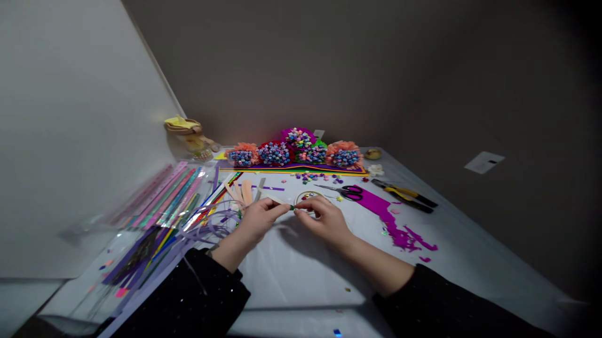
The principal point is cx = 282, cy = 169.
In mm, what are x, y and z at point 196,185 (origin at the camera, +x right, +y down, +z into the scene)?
(-249, 62, 429)

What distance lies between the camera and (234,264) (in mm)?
232

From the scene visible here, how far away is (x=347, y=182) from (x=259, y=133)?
916 millimetres

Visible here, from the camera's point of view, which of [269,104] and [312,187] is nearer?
[312,187]

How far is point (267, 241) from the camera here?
306 mm

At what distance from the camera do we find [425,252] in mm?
292

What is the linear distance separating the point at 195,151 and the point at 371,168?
1.970 feet

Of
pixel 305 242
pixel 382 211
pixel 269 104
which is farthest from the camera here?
pixel 269 104

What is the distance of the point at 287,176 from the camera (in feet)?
1.561

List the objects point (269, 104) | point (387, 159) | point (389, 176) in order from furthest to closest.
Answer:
1. point (269, 104)
2. point (387, 159)
3. point (389, 176)

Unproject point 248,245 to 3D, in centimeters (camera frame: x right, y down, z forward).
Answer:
(-5.4, 16.9, 24.4)

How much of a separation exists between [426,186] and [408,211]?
0.158 m

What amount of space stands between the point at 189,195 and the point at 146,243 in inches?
5.85

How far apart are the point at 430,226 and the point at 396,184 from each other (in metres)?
0.154

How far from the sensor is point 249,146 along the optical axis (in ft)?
1.570

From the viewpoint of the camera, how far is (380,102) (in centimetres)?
105.3

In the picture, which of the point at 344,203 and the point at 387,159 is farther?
the point at 387,159

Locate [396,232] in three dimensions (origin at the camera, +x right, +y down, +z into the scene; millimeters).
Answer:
(250, 184, 321)

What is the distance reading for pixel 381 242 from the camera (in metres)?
0.309

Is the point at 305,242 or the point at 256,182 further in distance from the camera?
the point at 256,182

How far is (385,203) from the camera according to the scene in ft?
1.271

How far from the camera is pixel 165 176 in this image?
443 mm

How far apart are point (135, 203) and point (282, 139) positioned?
450mm
